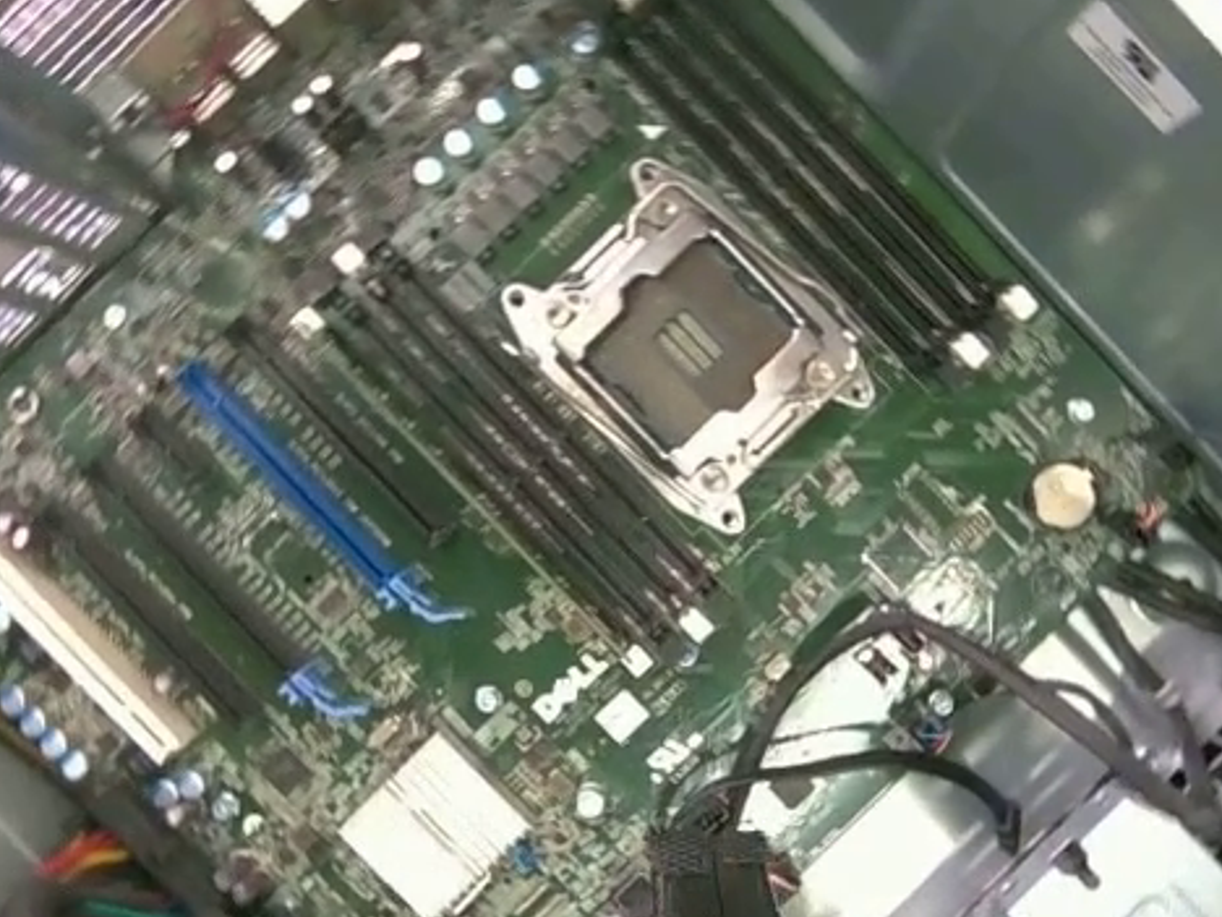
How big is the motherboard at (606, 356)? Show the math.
True size ≈ 31.2 cm
Endpoints: (127, 796), (871, 115)
Size in the image = √((871 − 127)² + (796 − 115)²) = 1009 px
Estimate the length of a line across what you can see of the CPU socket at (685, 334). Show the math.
True size ≈ 8.4 cm
Endpoints: (595, 244), (789, 438)
Size in the image = √((789 − 595)² + (438 − 244)²) = 274 px
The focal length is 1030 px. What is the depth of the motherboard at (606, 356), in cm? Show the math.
Distance from the camera = focal length × true size / size in the image = 1030 × 31.2 / 1009 = 31.8 cm
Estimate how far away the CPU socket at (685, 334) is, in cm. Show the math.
Distance from the camera = focal length × true size / size in the image = 1030 × 8.4 / 274 = 31.6 cm
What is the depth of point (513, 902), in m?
0.321
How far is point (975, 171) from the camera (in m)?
0.300
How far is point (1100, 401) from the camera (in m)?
0.322
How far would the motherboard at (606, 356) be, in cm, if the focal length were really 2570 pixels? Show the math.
Distance from the camera = focal length × true size / size in the image = 2570 × 31.2 / 1009 = 79.5 cm
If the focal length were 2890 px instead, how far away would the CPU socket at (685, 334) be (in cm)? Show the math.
Distance from the camera = focal length × true size / size in the image = 2890 × 8.4 / 274 = 88.6 cm
